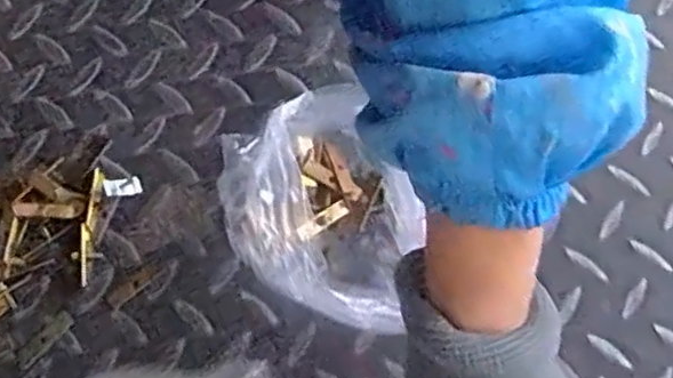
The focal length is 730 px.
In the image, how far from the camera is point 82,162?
0.455 meters

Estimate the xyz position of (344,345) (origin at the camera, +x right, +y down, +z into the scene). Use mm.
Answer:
(3, 91, 439)

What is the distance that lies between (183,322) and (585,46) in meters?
0.298

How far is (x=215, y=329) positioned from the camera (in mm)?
438

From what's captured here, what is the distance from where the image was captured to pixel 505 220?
24.6 centimetres

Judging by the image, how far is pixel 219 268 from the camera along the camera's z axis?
17.55 inches

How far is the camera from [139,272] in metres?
0.443

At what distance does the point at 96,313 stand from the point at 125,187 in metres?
0.077

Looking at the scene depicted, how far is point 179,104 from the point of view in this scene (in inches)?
18.74

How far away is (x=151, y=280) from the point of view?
17.40 inches

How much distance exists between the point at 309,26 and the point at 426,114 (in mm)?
288

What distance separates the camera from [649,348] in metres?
0.455

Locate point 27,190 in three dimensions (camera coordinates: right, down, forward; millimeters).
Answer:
(-193, 1, 442)

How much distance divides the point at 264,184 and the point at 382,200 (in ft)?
0.267

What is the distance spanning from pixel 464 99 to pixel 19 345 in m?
0.329

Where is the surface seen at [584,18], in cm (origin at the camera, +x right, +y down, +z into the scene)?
(7.2, -5.0, 22.1)

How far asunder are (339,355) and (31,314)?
0.186m

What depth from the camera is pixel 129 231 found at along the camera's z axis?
448 mm
